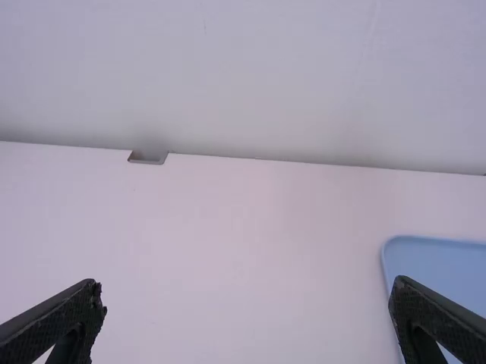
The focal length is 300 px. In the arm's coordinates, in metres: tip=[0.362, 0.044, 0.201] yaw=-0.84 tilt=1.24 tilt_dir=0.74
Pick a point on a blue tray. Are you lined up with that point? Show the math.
Blue tray: at (449, 267)
Spot straight below the gripper: below the image
Gap right in the image ≈ 0.241 m
Gap up in the image ≈ 0.140 m
Image right, in the arm's axes = (cos(yaw), sin(yaw)) = (cos(-0.84), sin(-0.84)) = (0.667, -0.745)
Image up, in the arm's axes = (-sin(yaw), cos(yaw)) = (0.745, 0.667)
Move = gap right × image right + gap up × image up = 0.241 × (0.667, -0.745) + 0.140 × (0.745, 0.667) = (0.265, -0.086) m
Goal = tip + move = (0.362, 0.044) + (0.265, -0.086) = (0.627, -0.042) m
Distance to move = √(0.265² + (-0.086)²) = 0.279 m
Lined up (within 0.02 m)? 0.279 ≥ 0.02, so no
